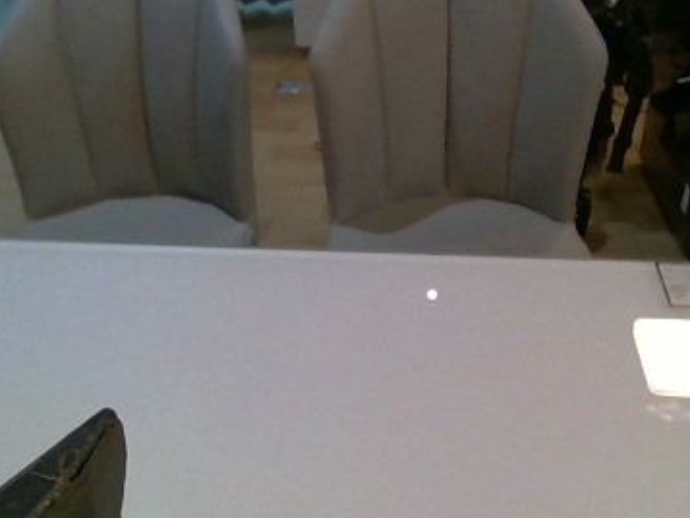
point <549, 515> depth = 51.3 centimeters
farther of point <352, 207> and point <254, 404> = point <352, 207>
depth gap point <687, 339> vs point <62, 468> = 57.9 centimeters
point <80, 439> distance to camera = 9.1 centimeters
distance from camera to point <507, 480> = 54.2 centimeters
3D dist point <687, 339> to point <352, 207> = 60.8 centimeters
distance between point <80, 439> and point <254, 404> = 54.1 centimeters
